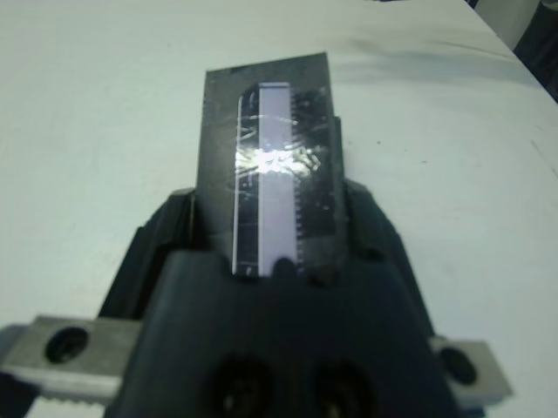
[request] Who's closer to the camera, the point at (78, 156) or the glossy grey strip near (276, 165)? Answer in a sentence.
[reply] That's the glossy grey strip near (276, 165).
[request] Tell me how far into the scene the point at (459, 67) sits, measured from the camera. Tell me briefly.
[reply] Roughly 242mm from the viewpoint.
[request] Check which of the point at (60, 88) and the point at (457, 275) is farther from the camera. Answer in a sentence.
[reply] The point at (60, 88) is further away.
